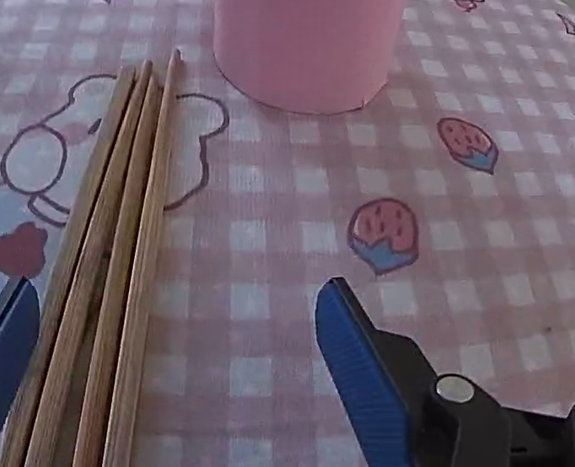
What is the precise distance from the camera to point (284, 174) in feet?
0.614

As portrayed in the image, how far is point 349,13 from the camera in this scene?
0.170m

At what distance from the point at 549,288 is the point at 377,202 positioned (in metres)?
0.074

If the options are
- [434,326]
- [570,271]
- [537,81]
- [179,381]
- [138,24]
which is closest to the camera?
[179,381]

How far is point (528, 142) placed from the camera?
219 millimetres

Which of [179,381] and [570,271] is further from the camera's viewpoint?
[570,271]

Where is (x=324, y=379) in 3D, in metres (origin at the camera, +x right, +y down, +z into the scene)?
(0.012, 0.042, 0.146)

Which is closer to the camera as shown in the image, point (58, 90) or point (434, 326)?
point (434, 326)

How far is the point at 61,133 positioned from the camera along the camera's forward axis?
182mm

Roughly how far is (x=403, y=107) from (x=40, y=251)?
157 millimetres

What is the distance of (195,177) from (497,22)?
21.7 cm

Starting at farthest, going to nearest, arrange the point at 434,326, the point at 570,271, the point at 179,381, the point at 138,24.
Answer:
the point at 138,24
the point at 570,271
the point at 434,326
the point at 179,381

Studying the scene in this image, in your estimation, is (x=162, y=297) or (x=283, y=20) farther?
(x=283, y=20)

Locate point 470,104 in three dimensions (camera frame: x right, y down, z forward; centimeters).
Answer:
(8.7, -5.6, 22.9)

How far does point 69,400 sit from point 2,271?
1.92 inches

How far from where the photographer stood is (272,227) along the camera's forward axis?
0.569 ft

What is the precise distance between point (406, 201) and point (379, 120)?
0.042 meters

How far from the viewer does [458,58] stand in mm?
249

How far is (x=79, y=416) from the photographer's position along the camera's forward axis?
0.414 ft

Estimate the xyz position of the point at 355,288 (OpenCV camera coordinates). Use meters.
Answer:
(0.022, 0.018, 0.165)

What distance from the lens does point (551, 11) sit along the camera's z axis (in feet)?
0.992

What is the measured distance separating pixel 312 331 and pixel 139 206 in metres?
0.069

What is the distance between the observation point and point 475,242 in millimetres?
183
